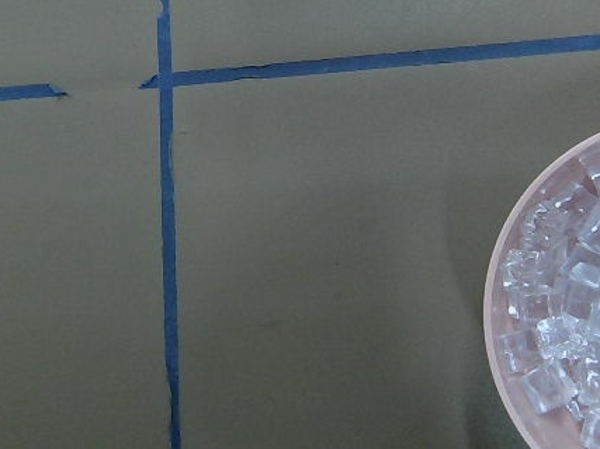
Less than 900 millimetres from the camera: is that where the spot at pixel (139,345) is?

yes

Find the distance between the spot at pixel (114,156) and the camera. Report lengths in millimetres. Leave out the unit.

458

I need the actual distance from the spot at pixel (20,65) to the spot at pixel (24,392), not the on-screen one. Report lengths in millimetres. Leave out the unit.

232

